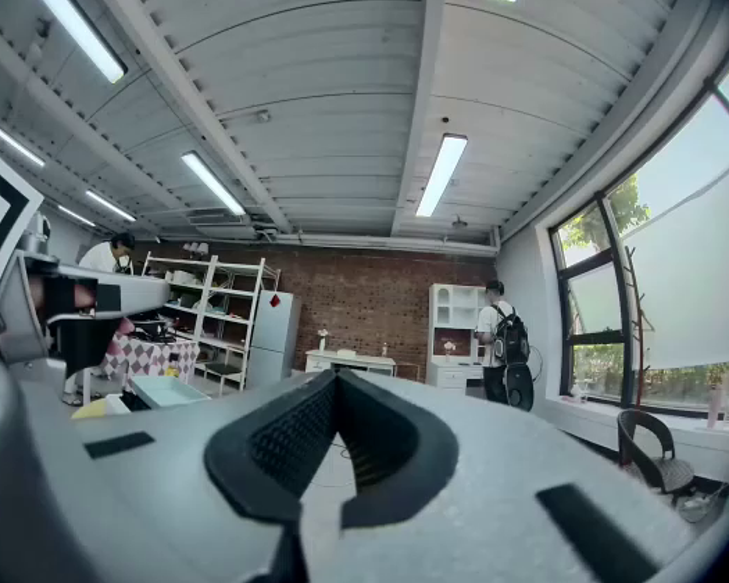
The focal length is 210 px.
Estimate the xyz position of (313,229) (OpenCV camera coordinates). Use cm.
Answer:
(-97.5, -118.3, 378.7)

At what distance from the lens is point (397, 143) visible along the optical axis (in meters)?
1.778

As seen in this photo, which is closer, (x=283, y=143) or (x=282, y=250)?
(x=283, y=143)

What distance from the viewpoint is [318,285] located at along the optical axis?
3.485 m

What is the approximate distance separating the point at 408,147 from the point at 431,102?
0.441m

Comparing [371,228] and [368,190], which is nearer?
[368,190]

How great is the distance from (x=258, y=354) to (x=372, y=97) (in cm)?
328.3

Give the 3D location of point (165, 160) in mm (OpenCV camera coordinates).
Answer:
(-2648, -1727, 1721)

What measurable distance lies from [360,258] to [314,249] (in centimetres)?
85.1

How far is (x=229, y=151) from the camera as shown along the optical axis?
167.6 cm

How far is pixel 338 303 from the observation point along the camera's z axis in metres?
3.421

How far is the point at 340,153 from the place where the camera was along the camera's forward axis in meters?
1.934

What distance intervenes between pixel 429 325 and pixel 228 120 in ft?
12.175

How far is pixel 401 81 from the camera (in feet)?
3.726

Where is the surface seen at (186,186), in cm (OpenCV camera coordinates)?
(-280.1, -162.5, 234.5)

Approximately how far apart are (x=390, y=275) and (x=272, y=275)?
201.3 cm

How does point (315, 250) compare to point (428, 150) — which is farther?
point (315, 250)

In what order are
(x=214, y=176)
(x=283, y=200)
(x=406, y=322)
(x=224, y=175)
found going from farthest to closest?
(x=406, y=322), (x=283, y=200), (x=224, y=175), (x=214, y=176)

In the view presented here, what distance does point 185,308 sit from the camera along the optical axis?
2.804 m

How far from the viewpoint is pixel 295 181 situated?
7.869 ft

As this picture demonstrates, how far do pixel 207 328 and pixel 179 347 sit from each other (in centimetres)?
252.4

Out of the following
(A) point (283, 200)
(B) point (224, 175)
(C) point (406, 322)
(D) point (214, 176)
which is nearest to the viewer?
(D) point (214, 176)

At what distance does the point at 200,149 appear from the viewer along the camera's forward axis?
5.488ft
